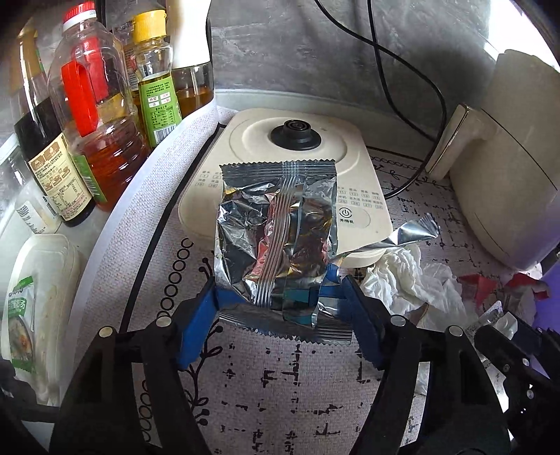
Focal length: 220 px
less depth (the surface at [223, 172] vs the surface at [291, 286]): surface at [291, 286]
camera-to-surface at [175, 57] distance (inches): 6.5
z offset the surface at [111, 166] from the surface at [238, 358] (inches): 1.2
